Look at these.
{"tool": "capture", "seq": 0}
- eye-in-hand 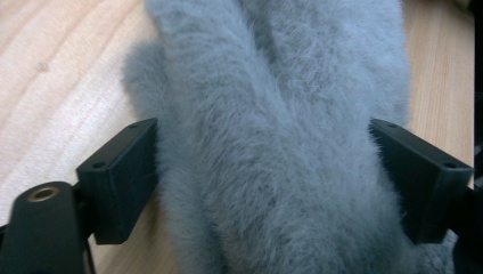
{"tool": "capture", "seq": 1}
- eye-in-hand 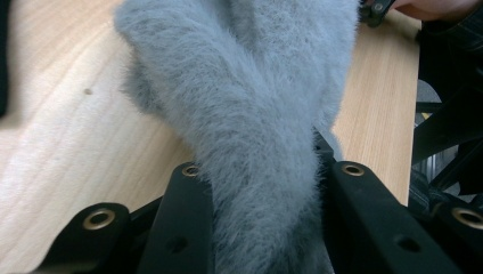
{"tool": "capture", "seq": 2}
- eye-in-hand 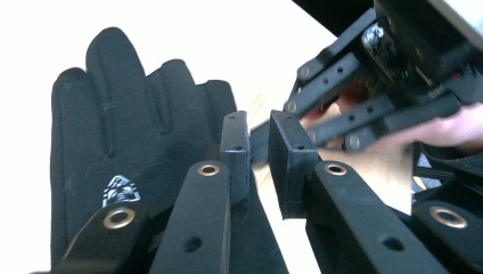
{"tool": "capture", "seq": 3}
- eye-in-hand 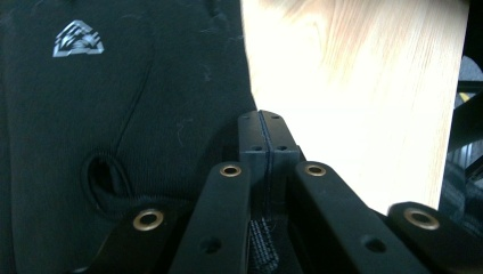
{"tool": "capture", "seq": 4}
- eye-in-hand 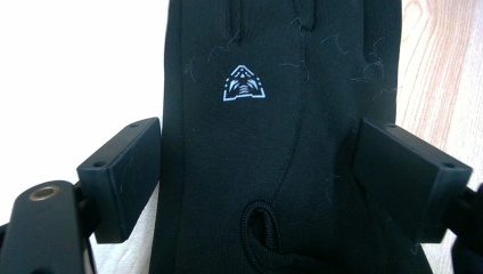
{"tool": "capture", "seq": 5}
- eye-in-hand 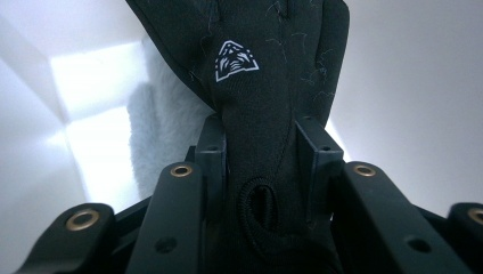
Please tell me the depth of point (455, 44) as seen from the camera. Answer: 28.5 centimetres
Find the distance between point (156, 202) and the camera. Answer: 6.3 centimetres
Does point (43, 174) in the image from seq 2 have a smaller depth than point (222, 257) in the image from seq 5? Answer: no
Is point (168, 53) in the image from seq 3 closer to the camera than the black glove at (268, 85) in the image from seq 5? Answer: no
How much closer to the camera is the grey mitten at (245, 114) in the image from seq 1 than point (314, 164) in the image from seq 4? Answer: 2.5 centimetres
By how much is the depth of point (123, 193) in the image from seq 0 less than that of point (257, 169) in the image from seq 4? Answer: 2.5 centimetres
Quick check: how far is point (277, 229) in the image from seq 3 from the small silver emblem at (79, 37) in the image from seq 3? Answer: 11.9 centimetres
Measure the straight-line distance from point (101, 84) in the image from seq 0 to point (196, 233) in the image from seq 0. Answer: 7.5 centimetres
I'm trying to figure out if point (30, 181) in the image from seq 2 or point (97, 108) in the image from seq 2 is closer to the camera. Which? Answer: point (30, 181) in the image from seq 2
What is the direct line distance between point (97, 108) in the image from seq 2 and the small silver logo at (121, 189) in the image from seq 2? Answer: 5.5 centimetres
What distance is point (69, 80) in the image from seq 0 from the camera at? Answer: 10.3 centimetres
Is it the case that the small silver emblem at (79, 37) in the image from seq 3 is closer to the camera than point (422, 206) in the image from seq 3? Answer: no
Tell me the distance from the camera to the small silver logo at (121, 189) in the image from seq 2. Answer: 13.0 centimetres
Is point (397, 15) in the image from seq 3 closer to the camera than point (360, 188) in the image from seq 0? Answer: no
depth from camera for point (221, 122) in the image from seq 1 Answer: 7.3 centimetres
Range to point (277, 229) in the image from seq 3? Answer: 9.1 centimetres
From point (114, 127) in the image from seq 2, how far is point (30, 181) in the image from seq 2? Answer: 4.8 centimetres
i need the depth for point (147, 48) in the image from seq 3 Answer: 12.1 centimetres
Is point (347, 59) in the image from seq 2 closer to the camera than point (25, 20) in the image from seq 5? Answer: yes
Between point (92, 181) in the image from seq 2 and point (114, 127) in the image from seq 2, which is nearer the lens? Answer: point (92, 181) in the image from seq 2
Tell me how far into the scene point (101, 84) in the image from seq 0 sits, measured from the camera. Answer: 10.6 centimetres
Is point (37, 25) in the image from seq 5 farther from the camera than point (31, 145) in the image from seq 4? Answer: yes
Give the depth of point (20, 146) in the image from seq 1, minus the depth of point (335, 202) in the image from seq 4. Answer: 2.4 centimetres
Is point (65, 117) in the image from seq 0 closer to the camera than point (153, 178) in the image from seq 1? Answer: yes
